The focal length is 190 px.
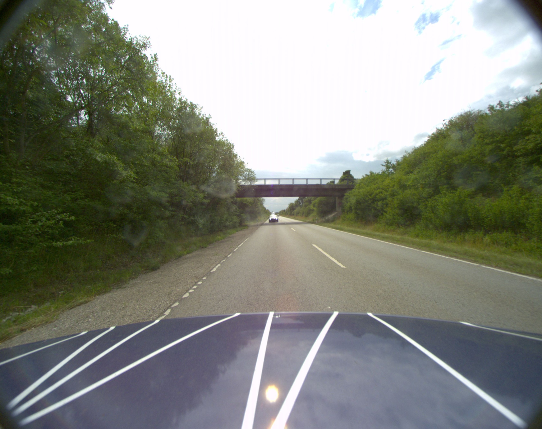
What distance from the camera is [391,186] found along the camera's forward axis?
19.1 meters

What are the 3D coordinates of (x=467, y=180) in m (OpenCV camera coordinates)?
(13.58, -2.47, 13.23)

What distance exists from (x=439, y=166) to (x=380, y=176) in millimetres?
11823

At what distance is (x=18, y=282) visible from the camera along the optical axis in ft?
14.2

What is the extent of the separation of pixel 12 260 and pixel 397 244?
13.4 m

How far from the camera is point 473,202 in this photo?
10481 mm

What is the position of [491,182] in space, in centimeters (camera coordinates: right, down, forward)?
(1243, -195, 1078)

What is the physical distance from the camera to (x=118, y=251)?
736 cm

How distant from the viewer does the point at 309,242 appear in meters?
11.0

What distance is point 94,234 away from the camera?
738 cm

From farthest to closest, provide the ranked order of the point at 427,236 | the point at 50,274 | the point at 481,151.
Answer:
the point at 481,151
the point at 427,236
the point at 50,274

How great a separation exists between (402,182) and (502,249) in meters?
12.4

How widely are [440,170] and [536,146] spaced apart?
4.96 meters

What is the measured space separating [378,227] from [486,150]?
317 inches

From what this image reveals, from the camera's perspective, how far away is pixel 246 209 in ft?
143

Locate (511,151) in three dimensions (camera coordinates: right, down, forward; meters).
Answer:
(13.78, -3.76, 10.95)

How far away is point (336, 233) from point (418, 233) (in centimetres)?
516

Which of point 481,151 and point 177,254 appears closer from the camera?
point 177,254

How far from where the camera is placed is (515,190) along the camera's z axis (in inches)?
336

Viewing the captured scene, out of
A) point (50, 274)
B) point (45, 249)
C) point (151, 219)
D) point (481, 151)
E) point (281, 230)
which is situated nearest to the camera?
point (50, 274)

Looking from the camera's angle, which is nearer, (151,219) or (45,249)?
(45,249)

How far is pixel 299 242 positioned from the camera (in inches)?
426

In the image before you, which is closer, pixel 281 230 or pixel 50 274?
pixel 50 274
